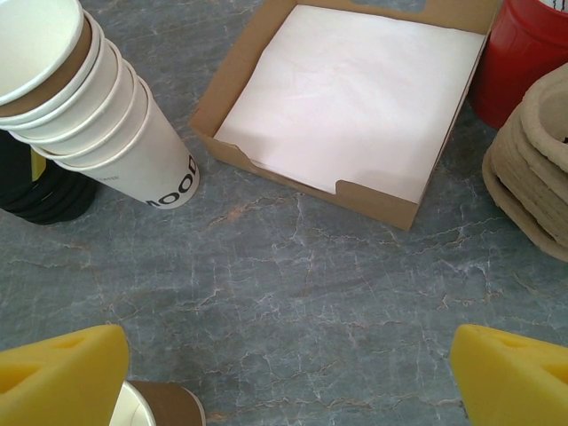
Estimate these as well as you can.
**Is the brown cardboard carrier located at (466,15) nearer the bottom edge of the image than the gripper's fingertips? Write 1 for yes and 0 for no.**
0.

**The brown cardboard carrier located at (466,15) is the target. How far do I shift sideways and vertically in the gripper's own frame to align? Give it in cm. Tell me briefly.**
Move the gripper 16.4 cm right and 9.5 cm up.

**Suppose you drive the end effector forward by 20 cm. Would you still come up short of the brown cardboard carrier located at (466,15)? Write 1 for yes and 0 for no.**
1

